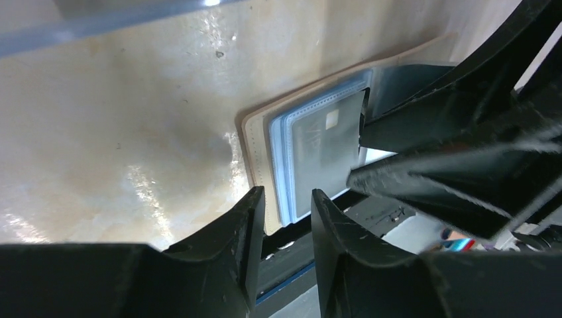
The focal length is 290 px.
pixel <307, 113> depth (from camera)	15 centimetres
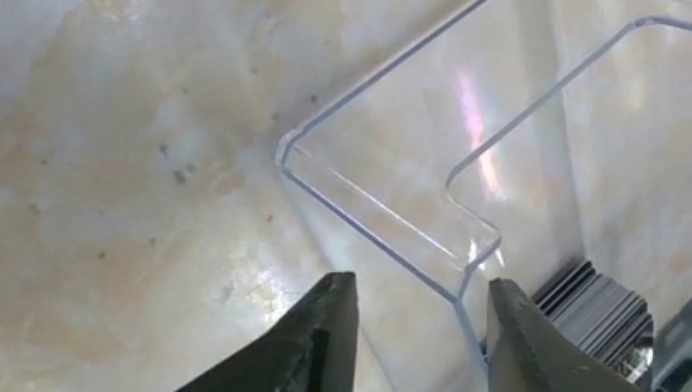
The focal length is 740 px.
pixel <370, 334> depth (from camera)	22 centimetres
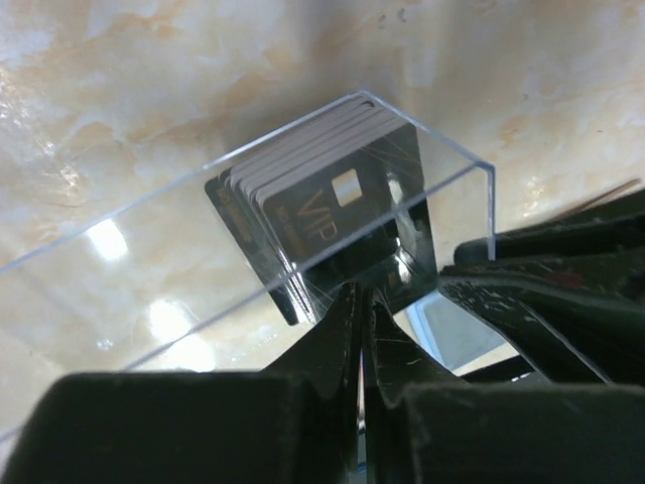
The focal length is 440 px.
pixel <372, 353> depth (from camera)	9 centimetres
